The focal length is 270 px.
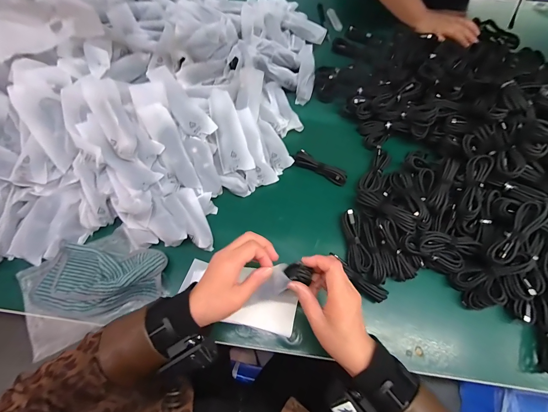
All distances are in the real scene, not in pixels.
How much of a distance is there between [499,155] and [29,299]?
0.800 m

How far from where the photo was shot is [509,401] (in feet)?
2.619

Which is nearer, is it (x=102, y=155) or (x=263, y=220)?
(x=102, y=155)

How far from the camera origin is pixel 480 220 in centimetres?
44.2

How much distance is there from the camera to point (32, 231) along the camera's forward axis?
0.449 metres

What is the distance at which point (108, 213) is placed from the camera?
470mm

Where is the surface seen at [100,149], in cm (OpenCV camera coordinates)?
(-28.0, -9.1, 43.1)

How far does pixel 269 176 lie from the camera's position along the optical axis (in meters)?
0.519

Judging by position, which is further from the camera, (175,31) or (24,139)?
(175,31)

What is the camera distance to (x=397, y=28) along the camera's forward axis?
0.700m

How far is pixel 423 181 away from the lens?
1.583 ft

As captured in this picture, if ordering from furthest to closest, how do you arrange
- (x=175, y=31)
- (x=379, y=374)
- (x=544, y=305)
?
1. (x=175, y=31)
2. (x=544, y=305)
3. (x=379, y=374)

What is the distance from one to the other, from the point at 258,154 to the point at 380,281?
313mm

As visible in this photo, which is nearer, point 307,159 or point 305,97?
point 307,159

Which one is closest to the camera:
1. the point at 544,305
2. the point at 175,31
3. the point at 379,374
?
the point at 379,374

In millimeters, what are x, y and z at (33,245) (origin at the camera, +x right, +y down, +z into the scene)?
(-402, 66, 446)

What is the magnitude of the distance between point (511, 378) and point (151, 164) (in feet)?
2.214

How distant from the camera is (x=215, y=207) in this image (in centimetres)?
50.3

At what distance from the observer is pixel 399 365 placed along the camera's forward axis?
30.9cm

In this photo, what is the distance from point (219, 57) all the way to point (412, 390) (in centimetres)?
64.1

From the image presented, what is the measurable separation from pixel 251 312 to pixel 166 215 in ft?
0.705

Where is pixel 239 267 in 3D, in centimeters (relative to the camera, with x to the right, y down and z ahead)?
(-4.1, 7.4, 32.0)

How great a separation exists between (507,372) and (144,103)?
719 millimetres
